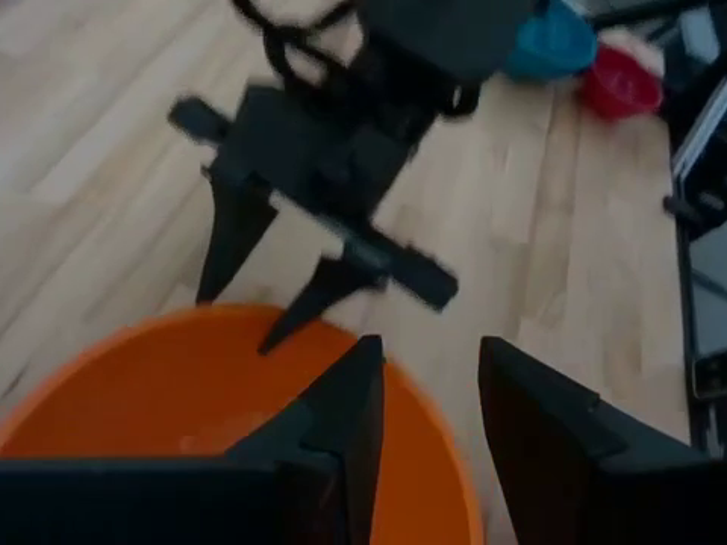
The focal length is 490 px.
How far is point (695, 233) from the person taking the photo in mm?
593

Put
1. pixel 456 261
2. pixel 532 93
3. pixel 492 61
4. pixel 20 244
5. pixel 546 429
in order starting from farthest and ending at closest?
pixel 532 93 → pixel 456 261 → pixel 20 244 → pixel 492 61 → pixel 546 429

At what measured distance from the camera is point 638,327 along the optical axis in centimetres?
48.2

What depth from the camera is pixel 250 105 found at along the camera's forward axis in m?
0.208

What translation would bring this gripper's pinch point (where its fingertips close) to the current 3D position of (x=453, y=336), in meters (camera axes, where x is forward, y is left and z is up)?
(0.301, -0.059, -0.034)

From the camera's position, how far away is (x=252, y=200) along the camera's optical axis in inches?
10.90

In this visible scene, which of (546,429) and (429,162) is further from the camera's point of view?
(429,162)

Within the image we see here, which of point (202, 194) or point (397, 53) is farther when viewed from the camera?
point (202, 194)

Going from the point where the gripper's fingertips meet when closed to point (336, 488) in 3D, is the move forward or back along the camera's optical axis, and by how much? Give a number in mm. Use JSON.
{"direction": "back", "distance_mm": 54}

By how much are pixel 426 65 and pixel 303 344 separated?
0.174 meters

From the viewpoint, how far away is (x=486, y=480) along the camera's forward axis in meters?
0.361

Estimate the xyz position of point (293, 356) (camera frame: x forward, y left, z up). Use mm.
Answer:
(296, 41, -50)

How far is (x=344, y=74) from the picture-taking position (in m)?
0.247

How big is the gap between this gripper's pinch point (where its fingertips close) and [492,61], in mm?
123

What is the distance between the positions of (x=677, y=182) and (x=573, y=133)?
16.8cm

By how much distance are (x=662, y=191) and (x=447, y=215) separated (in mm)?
339

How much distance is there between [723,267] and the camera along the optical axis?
196.0 cm

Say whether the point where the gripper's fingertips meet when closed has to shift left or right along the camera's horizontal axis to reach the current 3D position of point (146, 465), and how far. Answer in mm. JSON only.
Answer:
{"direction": "left", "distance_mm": 33}

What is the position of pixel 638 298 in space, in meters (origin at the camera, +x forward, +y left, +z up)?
(0.502, -0.294, -0.028)

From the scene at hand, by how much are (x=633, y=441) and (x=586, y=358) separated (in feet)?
1.394

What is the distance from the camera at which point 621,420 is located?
66mm

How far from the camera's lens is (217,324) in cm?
26.9

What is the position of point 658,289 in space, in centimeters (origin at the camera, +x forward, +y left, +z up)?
(51.8, -32.6, -1.9)

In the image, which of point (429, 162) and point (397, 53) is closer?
point (397, 53)

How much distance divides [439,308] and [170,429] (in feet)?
0.564

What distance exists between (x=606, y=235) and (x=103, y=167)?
49.4cm

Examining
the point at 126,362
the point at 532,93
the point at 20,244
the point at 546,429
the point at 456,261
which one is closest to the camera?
the point at 546,429
